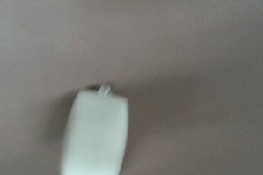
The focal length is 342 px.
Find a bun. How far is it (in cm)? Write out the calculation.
Position in the image: (94, 141)
Endpoints: (64, 134), (127, 144)
Size in pixels = √((127 - 64)² + (144 - 134)²) = 64 px
Physical size ≈ 4.0 cm
Depth = focal length · physical size / size in pixels = 342 · 4.0 / 64 = 21.4 cm
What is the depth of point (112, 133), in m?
0.209
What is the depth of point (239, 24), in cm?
22.8
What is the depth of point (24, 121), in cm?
23.7
